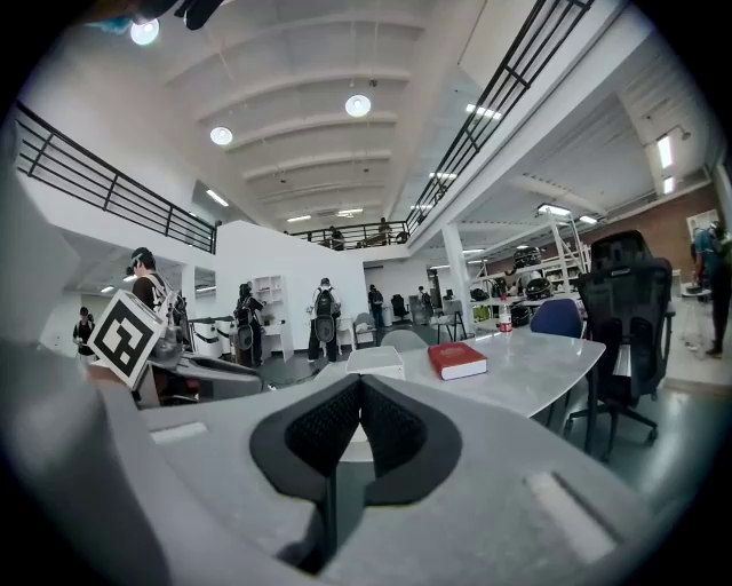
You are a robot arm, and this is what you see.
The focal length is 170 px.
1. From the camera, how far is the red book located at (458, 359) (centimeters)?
55.9 centimeters.
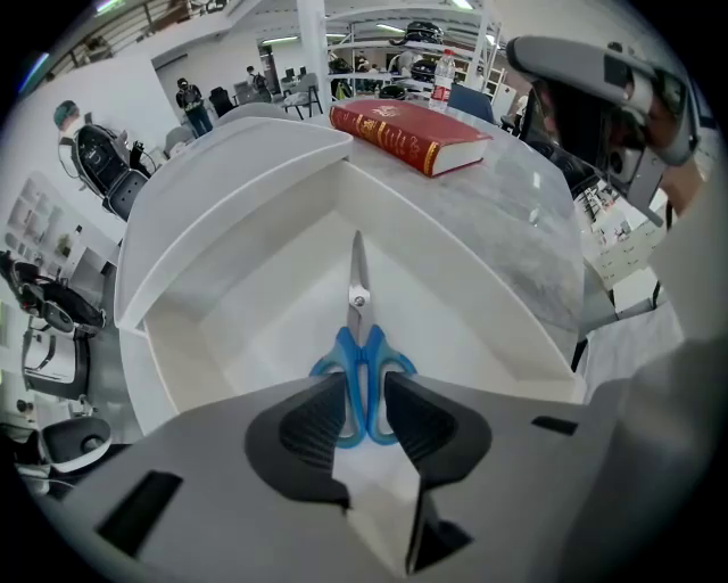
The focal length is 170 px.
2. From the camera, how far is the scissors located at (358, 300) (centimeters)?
12.1 centimeters.
